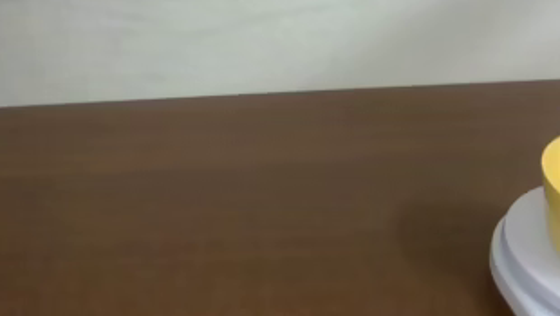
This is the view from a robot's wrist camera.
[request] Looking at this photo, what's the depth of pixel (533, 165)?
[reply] 49.8 cm
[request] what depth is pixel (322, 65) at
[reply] 62.6 cm
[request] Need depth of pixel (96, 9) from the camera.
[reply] 57.0 cm
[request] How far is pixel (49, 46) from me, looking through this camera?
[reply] 58.1 cm
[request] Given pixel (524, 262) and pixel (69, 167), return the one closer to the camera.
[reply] pixel (524, 262)
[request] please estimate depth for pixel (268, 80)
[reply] 62.7 cm
